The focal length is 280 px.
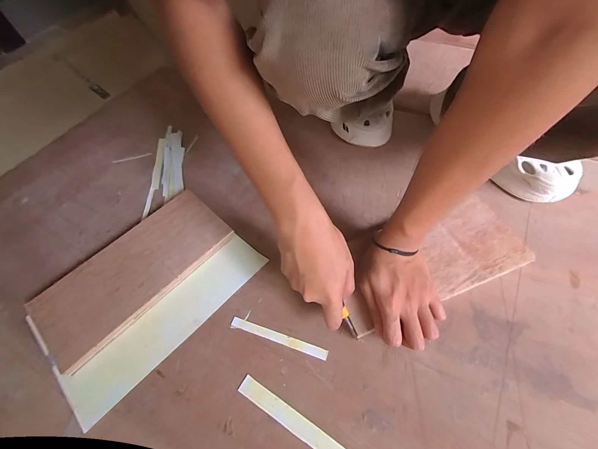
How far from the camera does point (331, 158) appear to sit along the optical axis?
50.4 centimetres

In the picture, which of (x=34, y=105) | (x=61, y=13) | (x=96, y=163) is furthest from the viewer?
(x=61, y=13)

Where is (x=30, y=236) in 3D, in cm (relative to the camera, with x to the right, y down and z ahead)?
(-42.4, 1.8, 43.1)

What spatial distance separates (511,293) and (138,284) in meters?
0.495

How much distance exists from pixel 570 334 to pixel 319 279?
311 mm

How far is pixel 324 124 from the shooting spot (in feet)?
1.812

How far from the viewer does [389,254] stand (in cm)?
34.1

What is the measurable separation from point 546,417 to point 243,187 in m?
0.484

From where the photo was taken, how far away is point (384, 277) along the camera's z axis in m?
0.328

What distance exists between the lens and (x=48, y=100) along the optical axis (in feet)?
1.972

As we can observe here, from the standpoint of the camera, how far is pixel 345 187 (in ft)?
1.545

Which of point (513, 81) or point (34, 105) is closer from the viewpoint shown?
point (513, 81)

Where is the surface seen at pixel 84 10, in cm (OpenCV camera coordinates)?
(-88.1, -87.9, 111.7)

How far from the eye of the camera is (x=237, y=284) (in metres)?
0.391

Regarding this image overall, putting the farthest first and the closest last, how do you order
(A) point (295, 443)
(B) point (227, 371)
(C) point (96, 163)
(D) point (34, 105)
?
(D) point (34, 105)
(C) point (96, 163)
(B) point (227, 371)
(A) point (295, 443)

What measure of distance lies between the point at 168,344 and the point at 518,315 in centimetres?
43.8

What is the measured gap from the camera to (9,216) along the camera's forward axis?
0.456 meters

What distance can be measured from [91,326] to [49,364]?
0.066 meters

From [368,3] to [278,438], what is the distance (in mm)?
393

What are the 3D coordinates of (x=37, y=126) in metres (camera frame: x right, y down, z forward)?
(-0.574, -0.215, 0.597)

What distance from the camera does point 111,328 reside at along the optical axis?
342 millimetres

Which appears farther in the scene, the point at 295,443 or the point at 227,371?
the point at 227,371
